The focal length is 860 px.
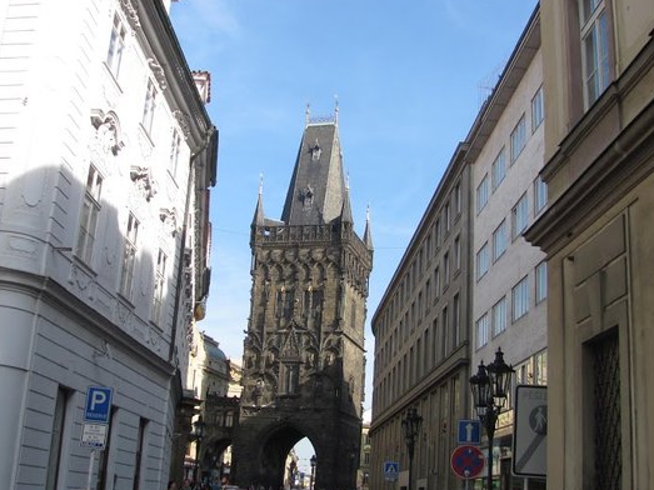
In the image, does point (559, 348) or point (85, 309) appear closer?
point (559, 348)

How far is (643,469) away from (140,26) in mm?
17517

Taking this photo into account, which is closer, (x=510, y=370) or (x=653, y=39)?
(x=653, y=39)

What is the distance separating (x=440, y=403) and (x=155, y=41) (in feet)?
89.0

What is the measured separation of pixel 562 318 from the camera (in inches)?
495

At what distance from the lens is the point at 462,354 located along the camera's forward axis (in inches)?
1528

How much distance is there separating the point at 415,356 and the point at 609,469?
44.6m

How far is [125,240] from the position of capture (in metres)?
22.5

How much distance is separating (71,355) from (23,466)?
313cm

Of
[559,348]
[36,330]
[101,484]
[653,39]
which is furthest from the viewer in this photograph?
[101,484]

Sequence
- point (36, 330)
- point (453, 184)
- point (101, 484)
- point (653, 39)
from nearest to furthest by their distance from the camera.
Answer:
point (653, 39), point (36, 330), point (101, 484), point (453, 184)

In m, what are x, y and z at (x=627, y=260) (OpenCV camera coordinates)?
(3.58, 0.19, 10.32)

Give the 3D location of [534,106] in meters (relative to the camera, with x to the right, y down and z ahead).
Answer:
(7.12, -4.74, 29.74)

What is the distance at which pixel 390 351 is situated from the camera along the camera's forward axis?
233ft

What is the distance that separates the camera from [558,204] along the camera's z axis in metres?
12.4

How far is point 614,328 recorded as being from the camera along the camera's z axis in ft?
34.9

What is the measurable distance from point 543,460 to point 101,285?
11.9 metres

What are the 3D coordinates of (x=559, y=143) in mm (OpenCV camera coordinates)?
(3513, -1538, 13081)

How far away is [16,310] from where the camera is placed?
51.5 ft

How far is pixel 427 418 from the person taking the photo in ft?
157

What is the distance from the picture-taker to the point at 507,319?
31464 mm

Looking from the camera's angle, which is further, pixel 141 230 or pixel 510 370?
pixel 141 230

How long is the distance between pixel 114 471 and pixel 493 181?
66.3 ft
